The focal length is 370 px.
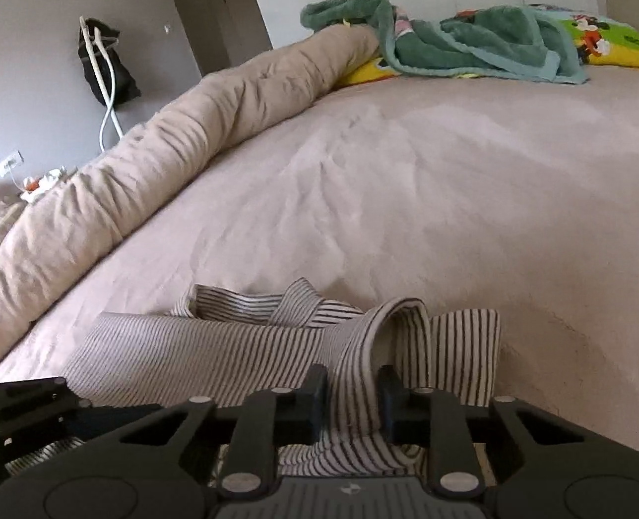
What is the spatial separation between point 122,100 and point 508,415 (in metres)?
2.875

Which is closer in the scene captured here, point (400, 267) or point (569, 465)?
point (569, 465)

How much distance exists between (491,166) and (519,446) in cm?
35.7

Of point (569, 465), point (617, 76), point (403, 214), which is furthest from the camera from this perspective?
point (617, 76)

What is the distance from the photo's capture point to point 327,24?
0.986m

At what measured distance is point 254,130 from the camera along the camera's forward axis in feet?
2.527

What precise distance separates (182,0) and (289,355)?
11.192 ft

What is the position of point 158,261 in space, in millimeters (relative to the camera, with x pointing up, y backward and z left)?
(1, -434, 201)

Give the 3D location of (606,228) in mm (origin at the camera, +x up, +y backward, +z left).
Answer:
(31, -228, -224)

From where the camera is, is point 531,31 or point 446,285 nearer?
point 446,285

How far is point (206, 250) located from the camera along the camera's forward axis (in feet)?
1.342

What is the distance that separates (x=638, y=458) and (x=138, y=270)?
48.6 cm

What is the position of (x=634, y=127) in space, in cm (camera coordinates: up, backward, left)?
(20.2, -35.5, -43.0)

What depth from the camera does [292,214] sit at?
0.405 meters

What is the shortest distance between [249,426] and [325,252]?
9.90 inches

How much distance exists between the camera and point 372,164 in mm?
446

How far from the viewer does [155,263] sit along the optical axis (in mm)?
431

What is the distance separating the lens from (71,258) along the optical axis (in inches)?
17.90

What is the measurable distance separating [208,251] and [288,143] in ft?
1.051

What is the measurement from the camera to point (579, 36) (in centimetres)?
68.4

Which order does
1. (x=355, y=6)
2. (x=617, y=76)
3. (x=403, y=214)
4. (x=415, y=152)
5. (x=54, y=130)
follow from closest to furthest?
(x=403, y=214) < (x=415, y=152) < (x=617, y=76) < (x=355, y=6) < (x=54, y=130)

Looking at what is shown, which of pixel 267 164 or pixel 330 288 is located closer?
pixel 330 288

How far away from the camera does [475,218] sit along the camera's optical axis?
0.958 ft
